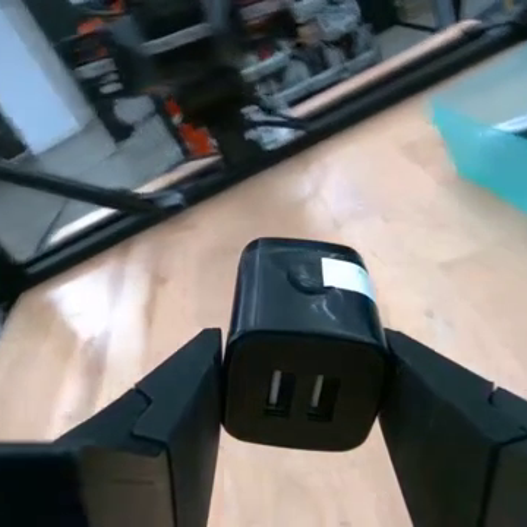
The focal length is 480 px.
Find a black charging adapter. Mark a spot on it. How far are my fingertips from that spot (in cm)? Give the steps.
Where the fingertips would meet: pixel (293, 350), depth ≈ 10.9 cm
Black charging adapter: pixel (302, 344), depth ≈ 9.3 cm
Forward = object depth − fingertip depth = 9.3 − 10.9 = -1.6 cm
Right of the fingertips ≈ 0.0 cm
Down from the fingertips ≈ -0.4 cm
Distance = √(forward² + right² + down²) = √((-1.6)² + 0.0² + (-0.4)²) = 1.6 cm
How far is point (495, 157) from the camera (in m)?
0.324
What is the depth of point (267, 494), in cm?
25.2
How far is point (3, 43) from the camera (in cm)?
419.9
